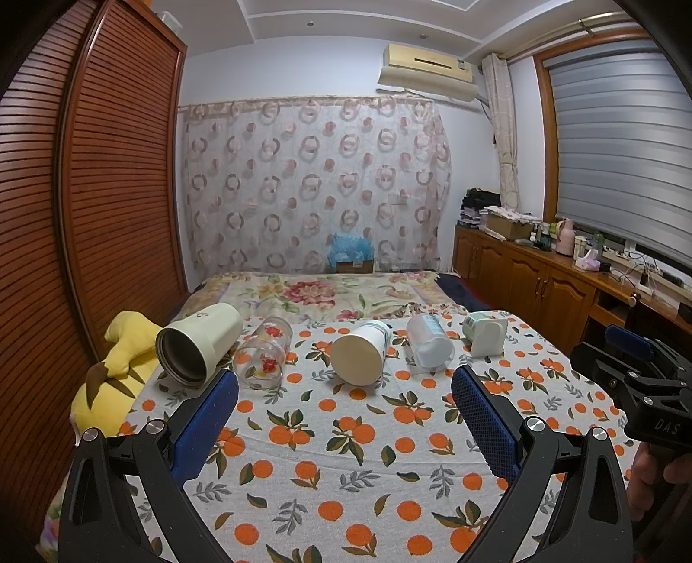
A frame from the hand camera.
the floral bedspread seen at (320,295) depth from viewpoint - 1.319 m.
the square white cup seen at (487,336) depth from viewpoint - 0.373 m.
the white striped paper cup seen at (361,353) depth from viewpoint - 0.318 m.
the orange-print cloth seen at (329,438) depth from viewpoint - 0.254 m.
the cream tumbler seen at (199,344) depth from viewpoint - 0.285 m.
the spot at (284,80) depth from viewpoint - 1.658 m.
